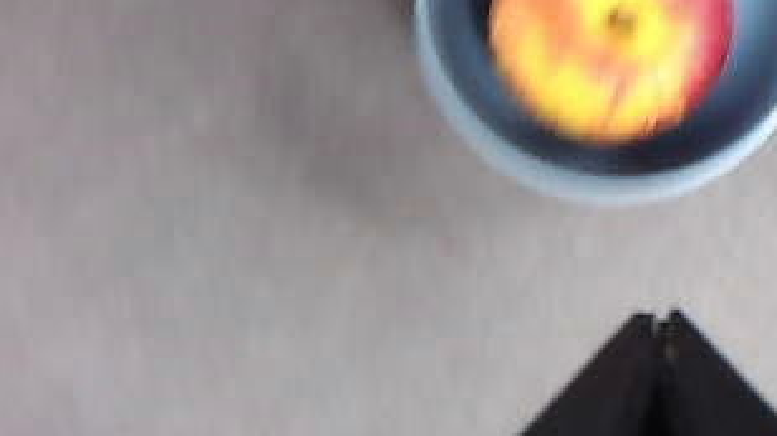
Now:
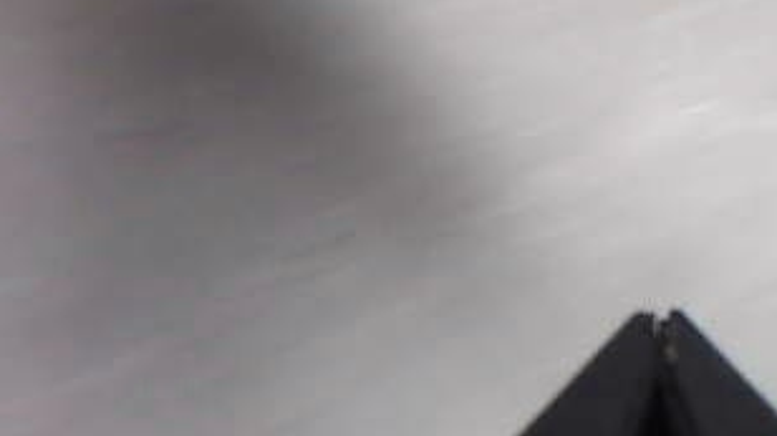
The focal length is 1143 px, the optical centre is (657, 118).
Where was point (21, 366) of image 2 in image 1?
[212, 177]
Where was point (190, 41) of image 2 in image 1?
out of view
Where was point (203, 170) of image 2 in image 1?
[320, 3]
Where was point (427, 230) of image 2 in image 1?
hidden
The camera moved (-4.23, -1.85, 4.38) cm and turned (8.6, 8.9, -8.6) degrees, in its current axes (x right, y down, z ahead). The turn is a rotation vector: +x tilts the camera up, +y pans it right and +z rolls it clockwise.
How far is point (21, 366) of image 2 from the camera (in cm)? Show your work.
Match in image 1: (212, 177)
Lens distortion: small
Without the rotation = (212, 177) rotated by (-8.6, -8.9, 8.6) degrees = (-34, 274)
Parallax in y = 274 - 366 = -92 px
Pixels from centre = 274 - 118 = 156 px
Depth = (focal length × move down - pixels from centre × move ahead) / parallax = (1143 × (-1.85) - 156 × 4.38) / (-92) = (-2114.55 - 683.28) / (-92) = -2797.83 / (-92) = 30.4 cm
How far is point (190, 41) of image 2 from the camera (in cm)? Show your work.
Match in image 1: out of view, so can't triangulate
Estimated depth ≈ 34.7 cm
